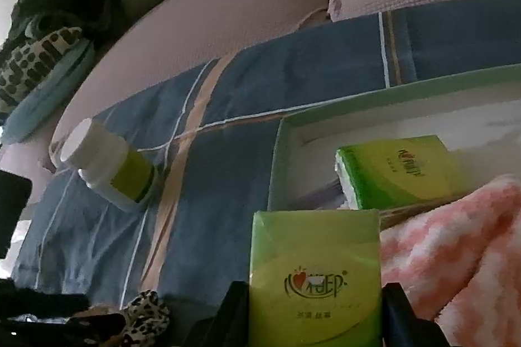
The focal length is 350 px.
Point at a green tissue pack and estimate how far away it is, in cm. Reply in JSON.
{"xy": [314, 298], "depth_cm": 10.7}
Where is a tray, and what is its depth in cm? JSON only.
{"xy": [418, 100], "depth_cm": 22.1}
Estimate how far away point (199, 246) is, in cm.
25.2
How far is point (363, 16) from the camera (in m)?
0.343
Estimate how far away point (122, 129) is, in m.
0.419
